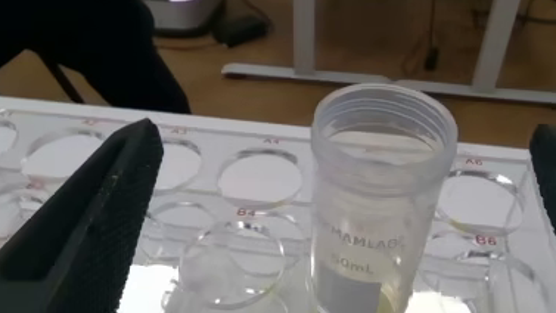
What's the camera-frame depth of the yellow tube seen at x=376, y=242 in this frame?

About 105 mm

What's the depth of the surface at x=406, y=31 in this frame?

About 1956 mm

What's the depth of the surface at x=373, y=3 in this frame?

About 2184 mm

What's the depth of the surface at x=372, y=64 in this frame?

About 1764 mm

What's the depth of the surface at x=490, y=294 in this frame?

About 198 mm

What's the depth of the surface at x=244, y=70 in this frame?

About 1704 mm

